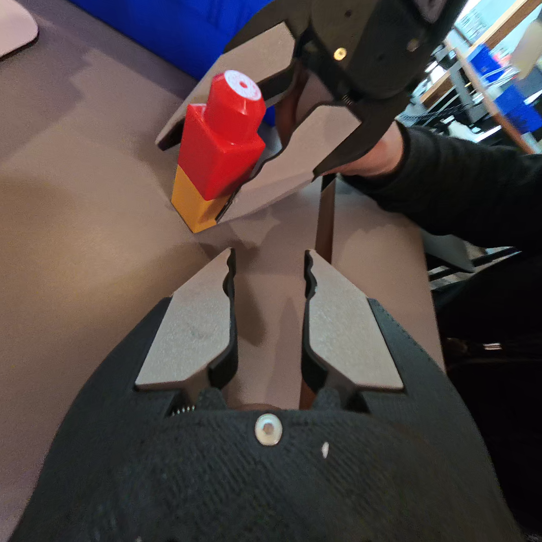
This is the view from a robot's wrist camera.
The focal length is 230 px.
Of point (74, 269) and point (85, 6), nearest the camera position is point (74, 269).
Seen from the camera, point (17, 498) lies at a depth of 92 millimetres.
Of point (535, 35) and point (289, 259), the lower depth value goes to point (289, 259).
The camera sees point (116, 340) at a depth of 127 millimetres.
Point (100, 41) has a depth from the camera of 201 millimetres.
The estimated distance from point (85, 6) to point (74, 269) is 250 millimetres.
